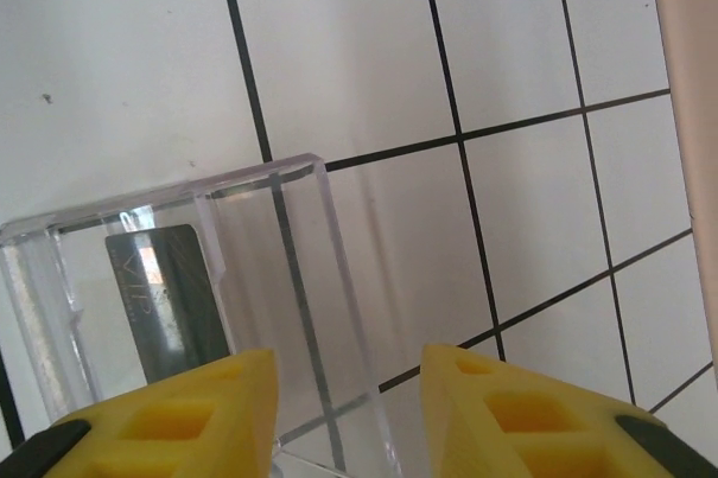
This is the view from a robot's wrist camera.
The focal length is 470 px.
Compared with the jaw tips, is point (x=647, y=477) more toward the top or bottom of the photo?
Bottom
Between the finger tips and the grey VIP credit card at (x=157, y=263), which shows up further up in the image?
The grey VIP credit card at (x=157, y=263)
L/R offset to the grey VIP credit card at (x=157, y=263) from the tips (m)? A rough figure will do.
Left 0.06 m
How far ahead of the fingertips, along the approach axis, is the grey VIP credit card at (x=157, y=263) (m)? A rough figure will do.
~0.05 m
